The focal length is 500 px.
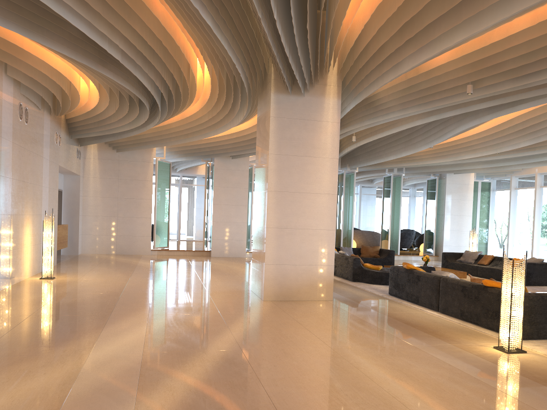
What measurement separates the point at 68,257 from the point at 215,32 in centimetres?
1159

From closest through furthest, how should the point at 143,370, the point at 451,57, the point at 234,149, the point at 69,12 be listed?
the point at 143,370 → the point at 69,12 → the point at 451,57 → the point at 234,149

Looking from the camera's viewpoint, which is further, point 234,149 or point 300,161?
point 234,149

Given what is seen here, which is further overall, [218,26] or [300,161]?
[300,161]

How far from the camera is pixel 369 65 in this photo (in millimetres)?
7648

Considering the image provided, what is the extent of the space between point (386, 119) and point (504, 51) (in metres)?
3.46

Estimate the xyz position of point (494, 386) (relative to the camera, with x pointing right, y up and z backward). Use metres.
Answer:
(1.93, -1.58, -4.23)

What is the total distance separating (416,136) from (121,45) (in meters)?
9.04

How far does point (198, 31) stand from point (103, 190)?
11950 millimetres

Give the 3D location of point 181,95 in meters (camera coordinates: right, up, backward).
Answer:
(-1.79, 2.13, -9.99)

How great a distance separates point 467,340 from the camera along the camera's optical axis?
19.6 feet

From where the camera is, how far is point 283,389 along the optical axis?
4006 mm

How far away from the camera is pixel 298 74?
25.1 ft

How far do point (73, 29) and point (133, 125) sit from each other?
567cm

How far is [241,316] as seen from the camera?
7029 mm

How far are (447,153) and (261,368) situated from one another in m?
12.9

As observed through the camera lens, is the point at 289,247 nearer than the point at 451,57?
No

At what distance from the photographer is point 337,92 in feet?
28.9

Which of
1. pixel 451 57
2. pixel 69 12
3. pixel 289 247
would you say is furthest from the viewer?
pixel 289 247

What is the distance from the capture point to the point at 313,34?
7778mm

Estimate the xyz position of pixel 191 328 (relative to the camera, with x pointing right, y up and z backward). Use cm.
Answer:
(-101, -153, -617)

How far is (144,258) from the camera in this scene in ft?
52.5

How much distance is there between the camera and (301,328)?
20.8 feet
